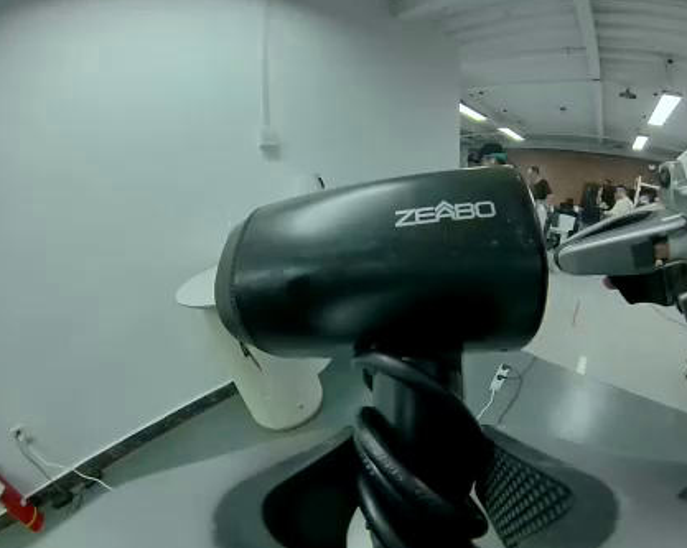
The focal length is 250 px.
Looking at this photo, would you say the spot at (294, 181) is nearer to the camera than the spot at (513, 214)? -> no
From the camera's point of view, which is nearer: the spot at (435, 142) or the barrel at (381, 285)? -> the barrel at (381, 285)
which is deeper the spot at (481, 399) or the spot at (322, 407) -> the spot at (322, 407)
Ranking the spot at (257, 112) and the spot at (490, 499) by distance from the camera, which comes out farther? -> the spot at (257, 112)
